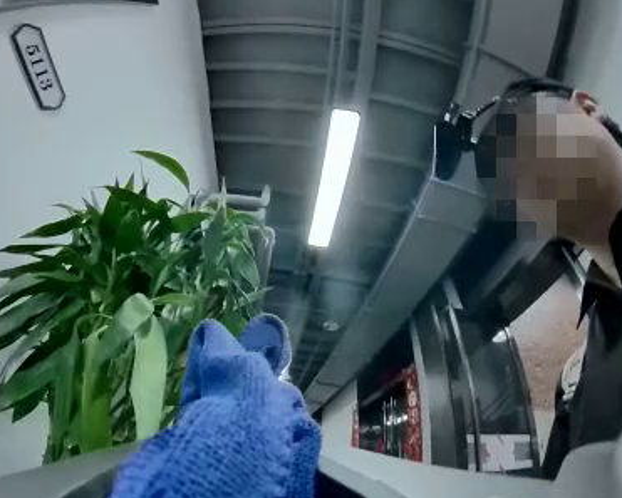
- Where in the image can you see the cloth?
- (218, 477)
- Where in the image can you see a plant?
- (111, 341)
